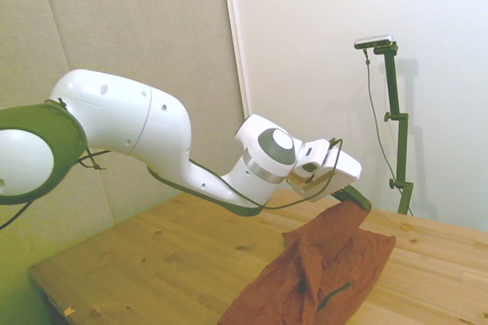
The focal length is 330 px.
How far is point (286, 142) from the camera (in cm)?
62.4
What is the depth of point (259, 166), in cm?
59.5
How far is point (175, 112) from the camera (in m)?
0.483
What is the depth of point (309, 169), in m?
0.672
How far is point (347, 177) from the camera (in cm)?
66.7
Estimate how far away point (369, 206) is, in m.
0.744
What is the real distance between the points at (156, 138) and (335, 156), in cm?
35.0
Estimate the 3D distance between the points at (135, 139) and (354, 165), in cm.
41.0
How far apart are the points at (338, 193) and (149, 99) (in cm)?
46.5
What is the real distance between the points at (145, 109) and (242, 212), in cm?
28.1
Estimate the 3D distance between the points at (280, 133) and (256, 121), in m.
0.066
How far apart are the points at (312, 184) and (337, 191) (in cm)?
5.8
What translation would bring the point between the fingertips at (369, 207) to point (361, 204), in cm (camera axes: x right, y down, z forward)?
-2.4, -1.1, -1.7
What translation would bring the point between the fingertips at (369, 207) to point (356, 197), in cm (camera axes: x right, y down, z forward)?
-3.7, -2.7, -2.3
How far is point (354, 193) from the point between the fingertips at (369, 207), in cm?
6.1
